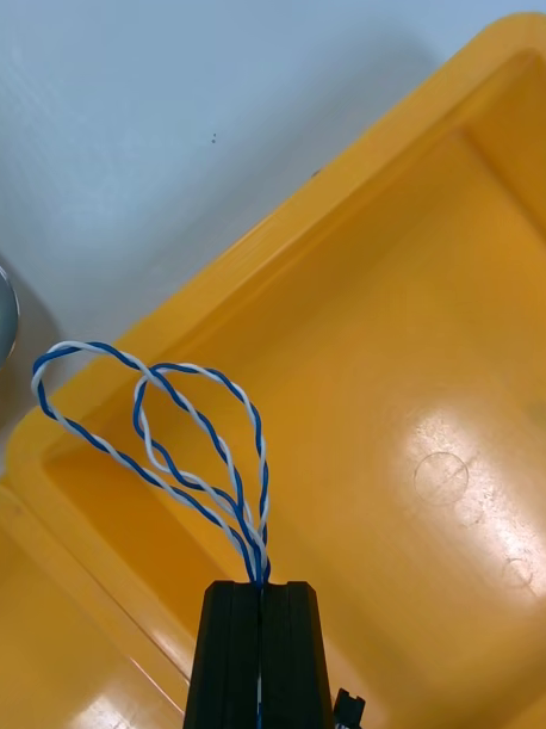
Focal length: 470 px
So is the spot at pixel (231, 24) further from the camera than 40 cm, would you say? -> No.
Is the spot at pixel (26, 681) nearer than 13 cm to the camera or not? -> No.
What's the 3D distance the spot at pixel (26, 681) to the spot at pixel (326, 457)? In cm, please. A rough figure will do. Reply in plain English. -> Going straight from the spot at pixel (26, 681) to the spot at pixel (326, 457) covers 22 cm.
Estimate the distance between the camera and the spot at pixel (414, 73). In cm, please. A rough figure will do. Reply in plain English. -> Along the camera's viewing axis, the spot at pixel (414, 73) is 26 cm out.
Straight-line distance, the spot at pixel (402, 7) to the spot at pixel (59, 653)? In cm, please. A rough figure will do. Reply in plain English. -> The estimated distance from the spot at pixel (59, 653) to the spot at pixel (402, 7) is 42 cm.
